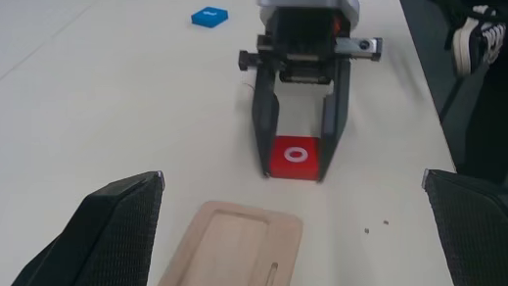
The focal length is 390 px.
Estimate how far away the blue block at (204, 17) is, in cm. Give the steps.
Physical size ≈ 4.0 cm
Opposite edges: (191, 17), (227, 17)
Size in the image = 227 − 191 = 36 px
Distance from the camera = focal length × physical size ÷ size in the image = 390 × 4.0 ÷ 36 = 43.3 cm
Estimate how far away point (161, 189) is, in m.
0.11
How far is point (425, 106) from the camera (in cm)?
30.1
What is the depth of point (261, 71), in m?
0.25
